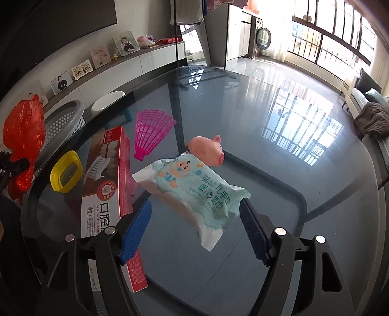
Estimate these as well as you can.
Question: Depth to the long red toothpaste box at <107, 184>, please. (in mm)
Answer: 139

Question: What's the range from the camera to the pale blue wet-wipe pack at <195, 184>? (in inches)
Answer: 5.6

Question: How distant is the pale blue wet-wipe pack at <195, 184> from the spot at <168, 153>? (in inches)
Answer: 3.4

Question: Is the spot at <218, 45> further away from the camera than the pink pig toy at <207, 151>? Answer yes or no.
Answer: Yes

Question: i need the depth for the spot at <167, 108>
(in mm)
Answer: 276

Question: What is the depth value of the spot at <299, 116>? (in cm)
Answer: 26.7

